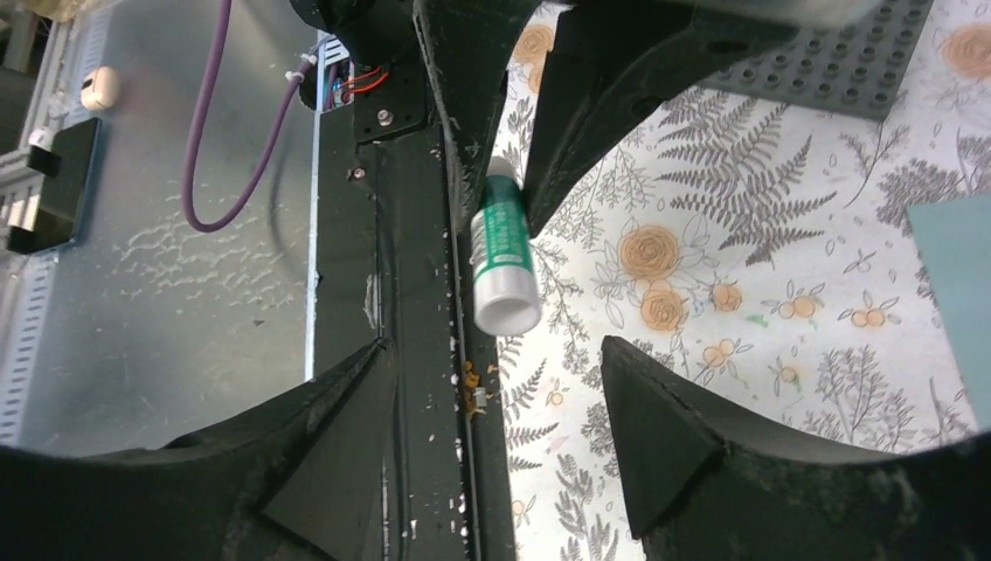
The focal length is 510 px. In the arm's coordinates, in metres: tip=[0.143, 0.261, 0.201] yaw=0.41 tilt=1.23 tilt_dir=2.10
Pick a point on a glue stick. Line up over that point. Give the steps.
Glue stick: pixel (507, 297)
Where the gripper would land: (599, 409)
Gap right in the image ≈ 0.006 m (as if seen from straight overhead; perspective puts the point's pixel left of the landing spot)
Gap up in the image ≈ 0.013 m
Image right, in the arm's axes = (cos(yaw), sin(yaw)) = (cos(0.41), sin(0.41)) = (0.917, 0.399)
Image up, in the arm's axes = (-sin(yaw), cos(yaw)) = (-0.399, 0.917)
Move = gap right * image right + gap up * image up = 0.006 * (0.917, 0.399) + 0.013 * (-0.399, 0.917) = (0.000, 0.014) m
Goal = tip + move = (0.143, 0.261) + (0.000, 0.014) = (0.143, 0.275) m
Distance to move = sqrt(0.000^2 + 0.014^2) = 0.014 m
Already lined up (within 0.02 m)? 0.014 < 0.02, so yes
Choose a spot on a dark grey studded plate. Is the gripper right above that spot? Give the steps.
Dark grey studded plate: pixel (837, 70)
Where the gripper would land: (599, 409)
Gap right in the image ≈ 0.172 m
Gap up in the image ≈ 0.209 m
Image right, in the arm's axes = (cos(yaw), sin(yaw)) = (cos(0.41), sin(0.41)) = (0.917, 0.399)
Image up, in the arm's axes = (-sin(yaw), cos(yaw)) = (-0.399, 0.917)
Move = gap right * image right + gap up * image up = 0.172 * (0.917, 0.399) + 0.209 * (-0.399, 0.917) = (0.074, 0.260) m
Goal = tip + move = (0.143, 0.261) + (0.074, 0.260) = (0.217, 0.521) m
Distance to move = sqrt(0.074^2 + 0.260^2) = 0.270 m
Lined up (within 0.02 m)? 0.270 >= 0.02, so no
